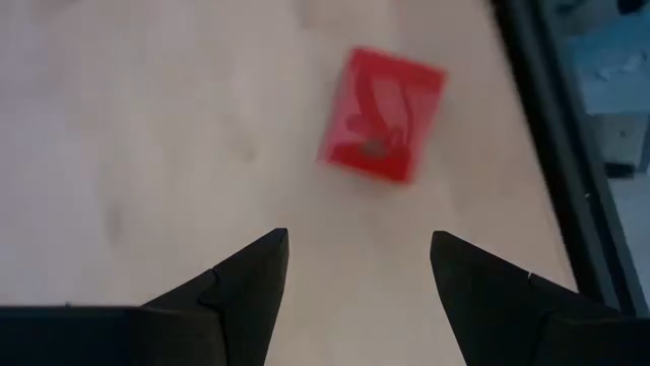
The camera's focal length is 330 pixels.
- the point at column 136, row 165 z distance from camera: 189 mm
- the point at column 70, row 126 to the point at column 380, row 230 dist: 189 mm
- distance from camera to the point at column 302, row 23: 180 mm
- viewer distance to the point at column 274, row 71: 182 mm
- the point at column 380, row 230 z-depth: 182 mm
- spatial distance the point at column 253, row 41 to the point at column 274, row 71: 21 mm
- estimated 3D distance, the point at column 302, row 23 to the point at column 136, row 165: 124 mm
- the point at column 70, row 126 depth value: 190 mm
